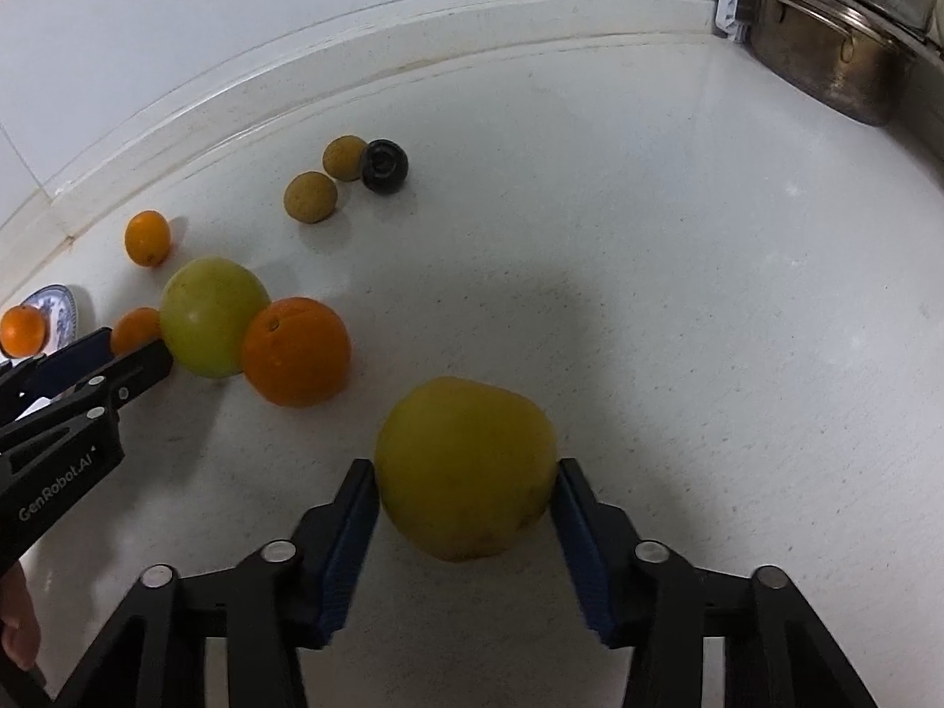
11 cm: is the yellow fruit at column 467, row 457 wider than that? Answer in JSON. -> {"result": false}
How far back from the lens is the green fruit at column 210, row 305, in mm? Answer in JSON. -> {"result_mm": 138}
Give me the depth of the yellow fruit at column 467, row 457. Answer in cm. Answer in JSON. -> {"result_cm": 9.5}
